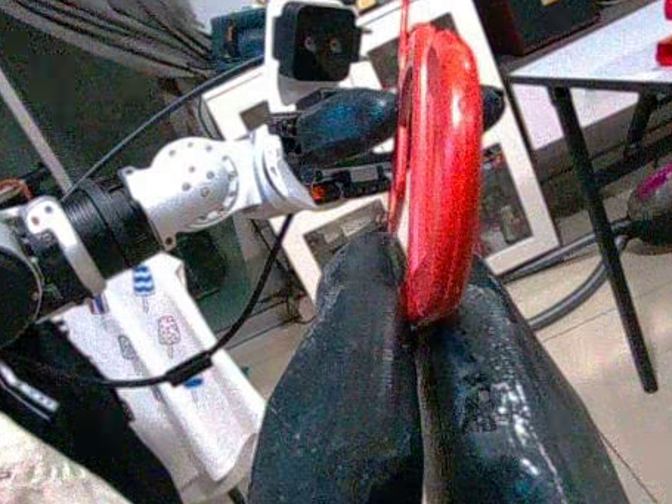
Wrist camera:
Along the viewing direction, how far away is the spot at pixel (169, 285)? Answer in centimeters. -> 89.8 centimeters
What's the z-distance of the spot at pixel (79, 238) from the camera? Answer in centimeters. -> 34.1 centimeters
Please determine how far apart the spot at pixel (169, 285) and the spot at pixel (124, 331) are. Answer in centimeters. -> 8.9 centimeters
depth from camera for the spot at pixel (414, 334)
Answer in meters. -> 0.072 meters
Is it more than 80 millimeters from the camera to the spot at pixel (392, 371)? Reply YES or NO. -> NO
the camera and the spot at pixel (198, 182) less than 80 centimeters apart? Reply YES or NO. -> YES
